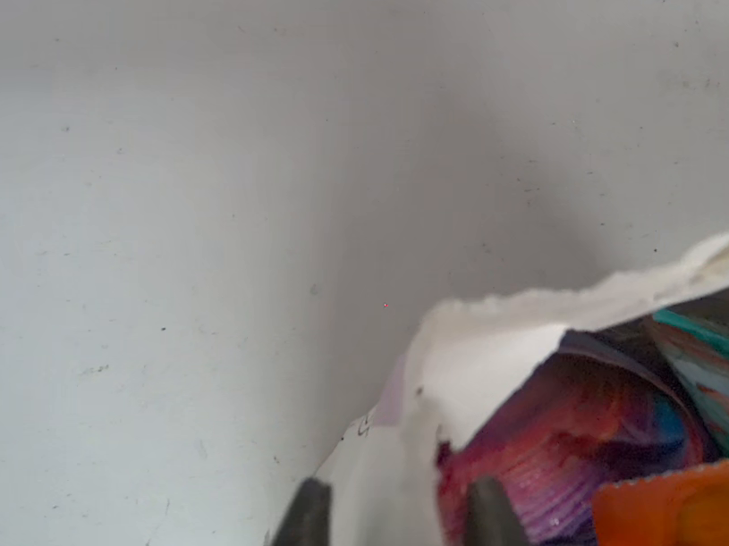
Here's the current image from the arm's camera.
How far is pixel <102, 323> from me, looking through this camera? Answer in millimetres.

Pixel <102, 323> is at a depth of 299 millimetres.

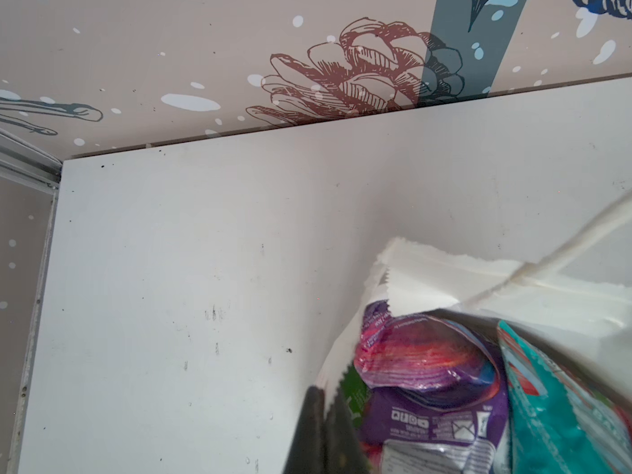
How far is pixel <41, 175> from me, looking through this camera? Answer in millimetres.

Pixel <41, 175> is at a depth of 451 millimetres.

